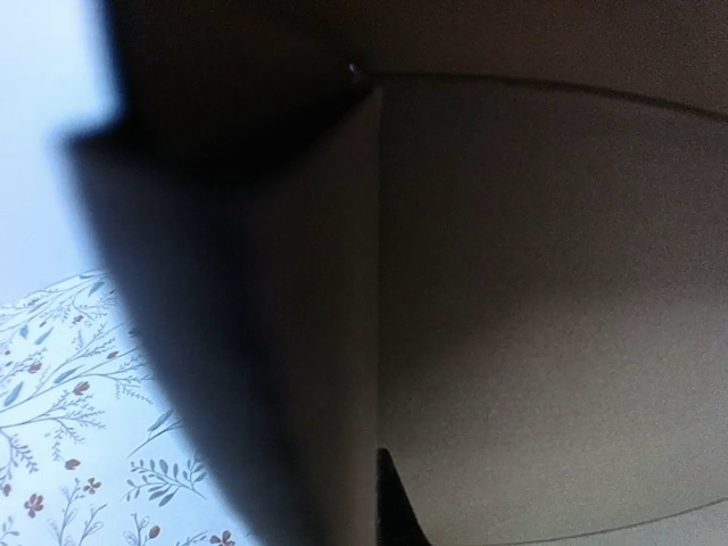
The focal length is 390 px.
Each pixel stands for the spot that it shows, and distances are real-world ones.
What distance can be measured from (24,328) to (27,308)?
0.149 feet

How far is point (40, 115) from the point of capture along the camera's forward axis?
31.0 centimetres

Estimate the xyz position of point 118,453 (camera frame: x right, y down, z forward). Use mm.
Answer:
(-149, 115, 189)

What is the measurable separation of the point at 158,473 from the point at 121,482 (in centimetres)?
2.5

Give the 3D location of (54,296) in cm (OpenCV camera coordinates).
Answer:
(-36.0, 3.5, 35.7)

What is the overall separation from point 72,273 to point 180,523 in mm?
381

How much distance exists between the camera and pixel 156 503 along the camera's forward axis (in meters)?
0.162

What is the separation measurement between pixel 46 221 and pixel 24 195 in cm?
4.3

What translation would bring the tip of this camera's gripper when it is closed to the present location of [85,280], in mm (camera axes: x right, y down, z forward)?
(-331, -36, 294)

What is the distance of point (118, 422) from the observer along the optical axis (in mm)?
210

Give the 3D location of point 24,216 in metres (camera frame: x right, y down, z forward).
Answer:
(-0.396, -0.059, 0.336)

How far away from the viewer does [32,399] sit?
0.716ft

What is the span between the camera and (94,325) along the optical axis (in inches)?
12.08

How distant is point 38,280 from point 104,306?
0.146 metres

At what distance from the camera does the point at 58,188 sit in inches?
13.91

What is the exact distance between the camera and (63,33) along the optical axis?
289mm

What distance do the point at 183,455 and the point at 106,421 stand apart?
0.233ft

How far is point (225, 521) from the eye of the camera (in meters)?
0.158

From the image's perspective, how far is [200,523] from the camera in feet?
0.508
